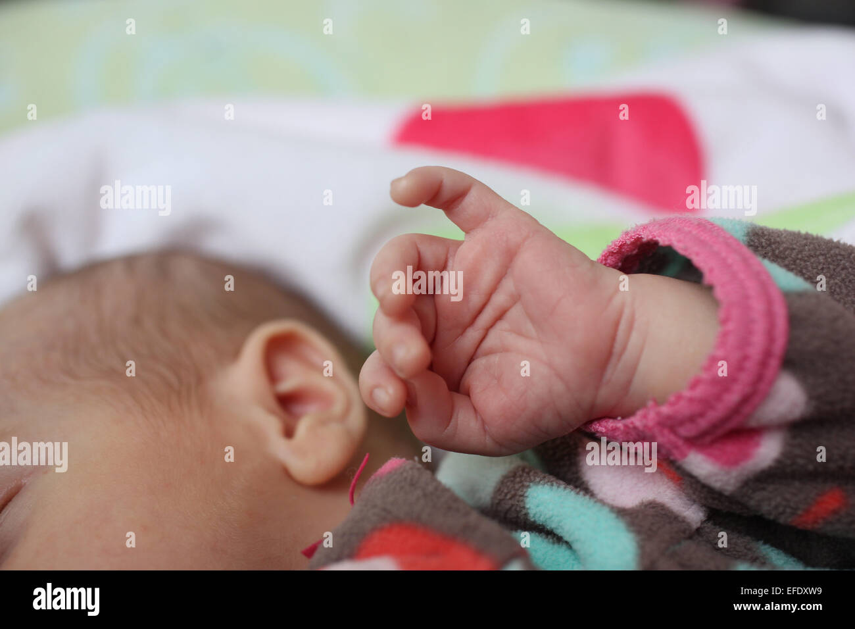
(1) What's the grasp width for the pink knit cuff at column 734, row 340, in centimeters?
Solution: 5.0 centimeters
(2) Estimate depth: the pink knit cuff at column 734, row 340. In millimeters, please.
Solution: 239 millimeters
